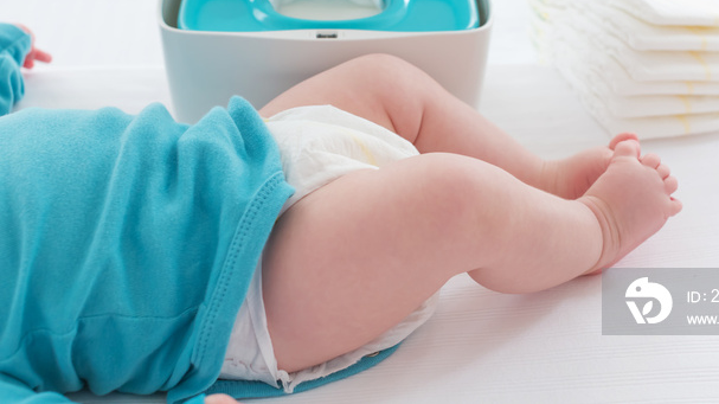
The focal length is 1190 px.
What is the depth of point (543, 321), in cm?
74.2
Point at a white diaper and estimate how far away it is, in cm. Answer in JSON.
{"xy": [309, 172], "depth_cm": 71.1}
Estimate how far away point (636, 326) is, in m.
0.737
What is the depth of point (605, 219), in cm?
76.2
